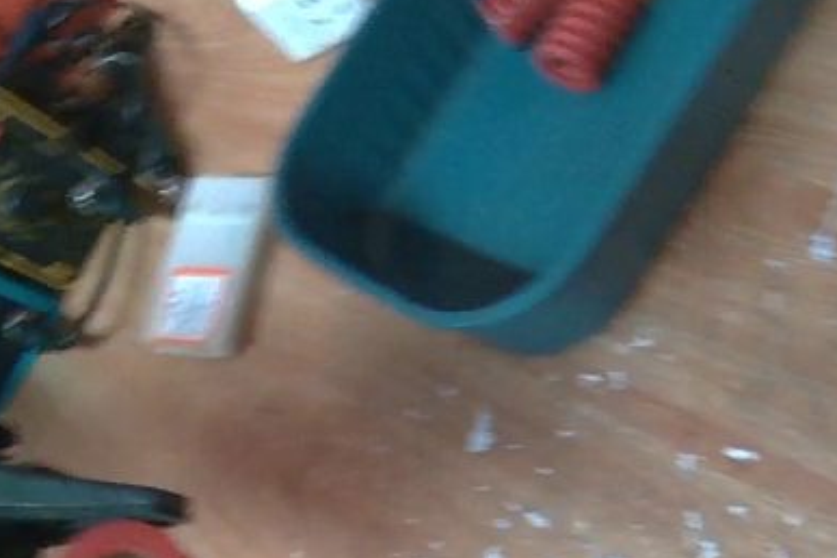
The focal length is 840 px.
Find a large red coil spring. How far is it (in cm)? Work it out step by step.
Pixel: (589, 29)
Edges: (563, 0), (628, 38)
Span in pixels = sqrt((628 - 563)^2 + (38 - 0)^2) = 75 px
True span: about 3.2 cm
Depth = focal length * true span / span in pixels = 840 * 3.2 / 75 = 35.8 cm
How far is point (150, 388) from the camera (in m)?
0.456
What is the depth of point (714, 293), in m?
0.308
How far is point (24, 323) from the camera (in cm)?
50.0
